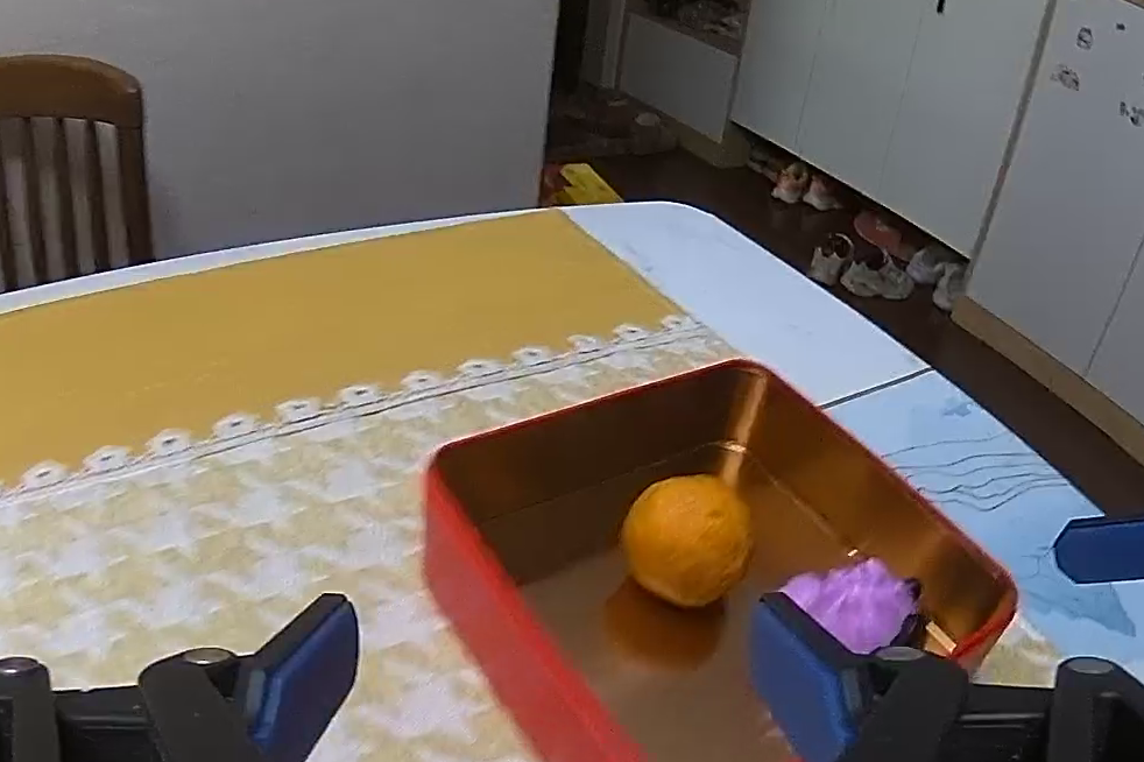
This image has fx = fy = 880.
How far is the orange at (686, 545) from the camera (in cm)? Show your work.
Actual size ≈ 5.3 cm
Edge pixels: (686, 475), (686, 607)
Apparent size = 607 − 475 = 132 px
Depth = focal length × actual size / apparent size = 880 × 5.3 / 132 = 35.3 cm
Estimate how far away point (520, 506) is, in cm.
39.3
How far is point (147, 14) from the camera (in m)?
0.997
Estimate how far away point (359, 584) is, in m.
0.364
